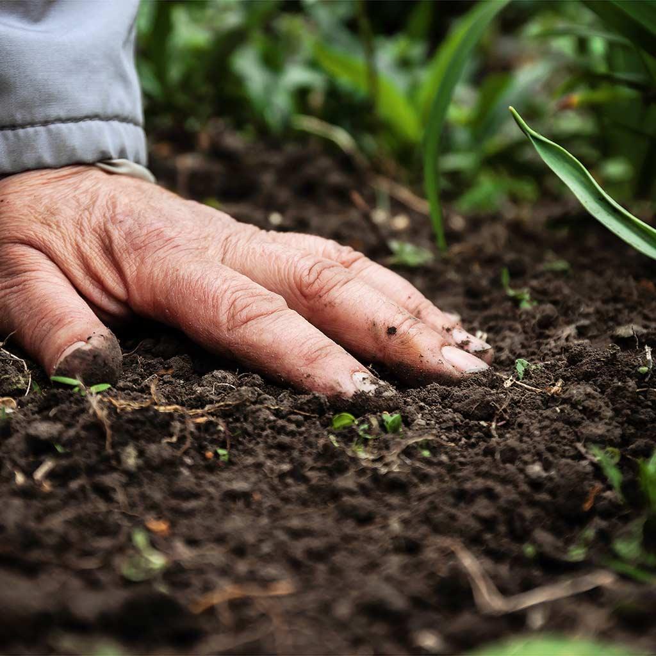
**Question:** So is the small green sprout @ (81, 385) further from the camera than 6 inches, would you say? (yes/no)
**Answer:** Yes

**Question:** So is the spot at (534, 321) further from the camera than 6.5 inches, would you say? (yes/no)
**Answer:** Yes

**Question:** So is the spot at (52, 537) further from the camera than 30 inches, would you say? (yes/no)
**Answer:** No

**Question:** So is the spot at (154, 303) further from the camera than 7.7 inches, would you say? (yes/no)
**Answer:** Yes

